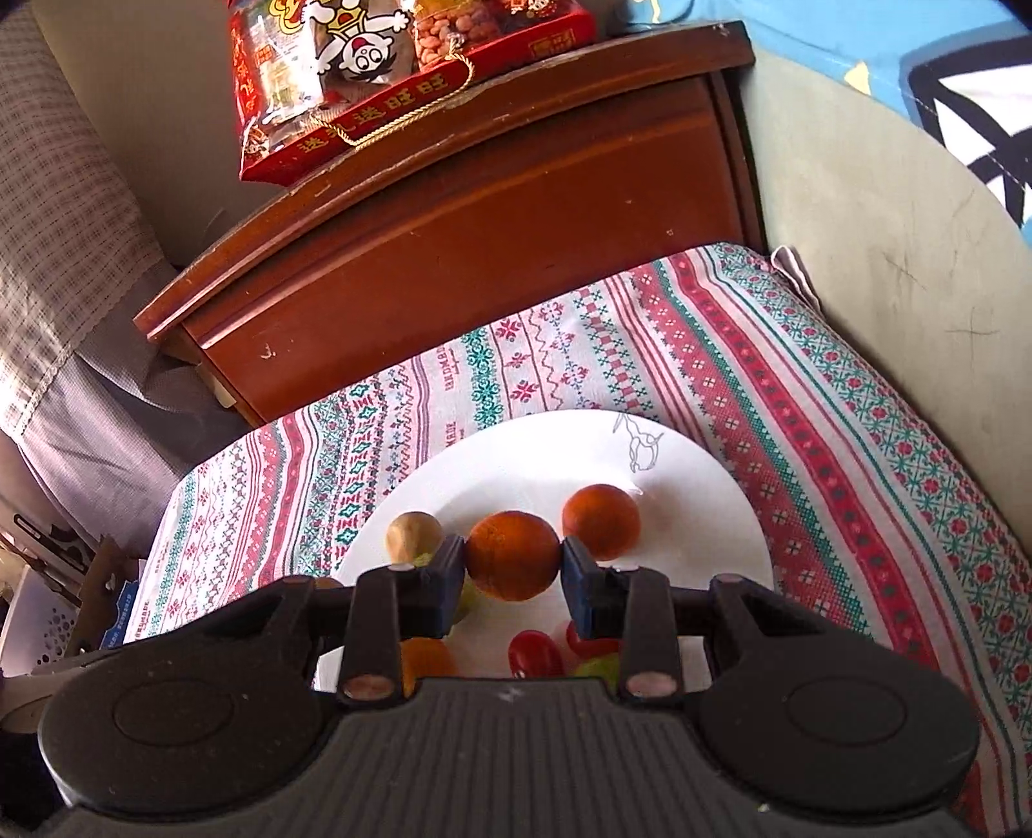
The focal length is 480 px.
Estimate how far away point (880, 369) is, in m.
0.201
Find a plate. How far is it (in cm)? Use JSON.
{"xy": [549, 444], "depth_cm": 24.2}
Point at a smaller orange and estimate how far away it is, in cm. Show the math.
Position in the image: (599, 521)
Edges: (571, 495), (635, 545)
Apparent span = √((635 − 571)² + (545 − 495)²) = 81 px
Real span ≈ 3.3 cm
Distance = focal length × real span / apparent span = 480 × 3.3 / 81 = 19.6 cm
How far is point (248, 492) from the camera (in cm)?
35.4
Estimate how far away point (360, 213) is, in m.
0.274
